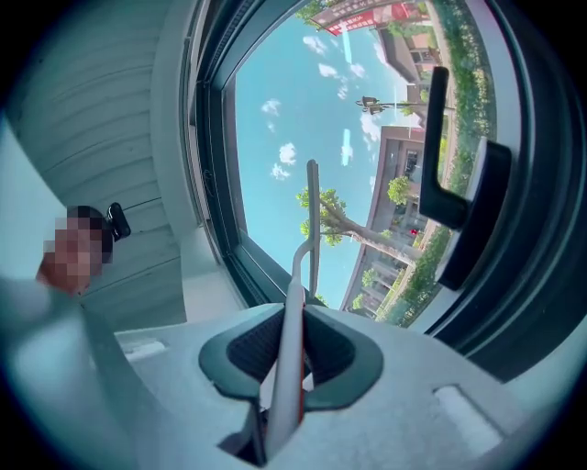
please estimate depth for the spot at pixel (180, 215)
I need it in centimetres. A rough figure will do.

102 centimetres

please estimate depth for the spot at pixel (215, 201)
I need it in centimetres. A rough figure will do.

52 centimetres

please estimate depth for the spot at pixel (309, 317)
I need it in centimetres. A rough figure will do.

9 centimetres

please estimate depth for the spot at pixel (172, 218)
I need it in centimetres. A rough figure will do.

103 centimetres

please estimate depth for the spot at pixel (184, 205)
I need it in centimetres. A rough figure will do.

99 centimetres

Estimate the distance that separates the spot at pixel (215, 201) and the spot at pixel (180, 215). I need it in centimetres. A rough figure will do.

86 centimetres

